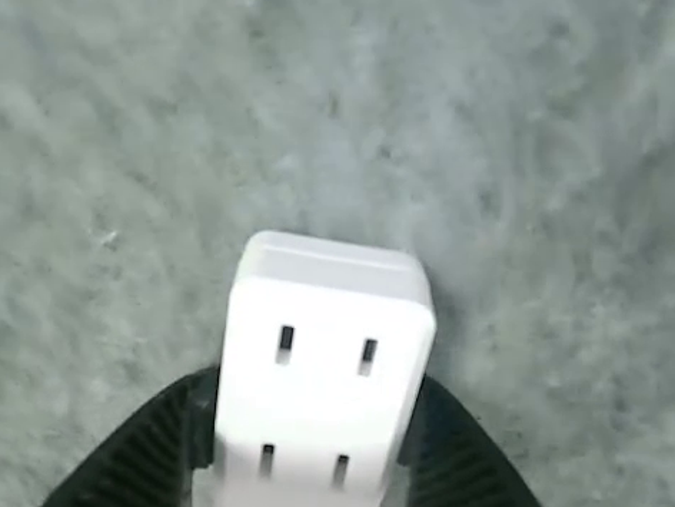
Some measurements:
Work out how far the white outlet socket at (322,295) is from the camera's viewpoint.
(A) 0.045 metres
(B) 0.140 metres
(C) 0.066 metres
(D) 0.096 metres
(D)

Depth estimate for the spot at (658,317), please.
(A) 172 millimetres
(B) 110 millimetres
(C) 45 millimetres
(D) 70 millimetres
(B)

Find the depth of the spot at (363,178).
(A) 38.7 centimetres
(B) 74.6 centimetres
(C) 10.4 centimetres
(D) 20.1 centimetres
(C)

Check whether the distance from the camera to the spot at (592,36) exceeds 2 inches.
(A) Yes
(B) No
(A)

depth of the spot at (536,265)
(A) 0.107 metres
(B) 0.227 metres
(A)

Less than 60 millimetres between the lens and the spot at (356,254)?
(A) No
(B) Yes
(A)

